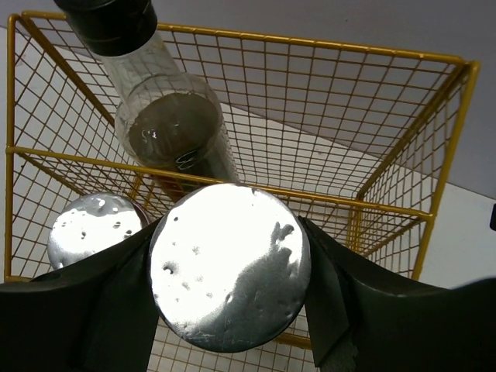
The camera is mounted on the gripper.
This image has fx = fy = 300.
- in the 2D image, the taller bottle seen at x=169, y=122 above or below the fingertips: above
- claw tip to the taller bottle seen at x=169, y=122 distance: 7 cm
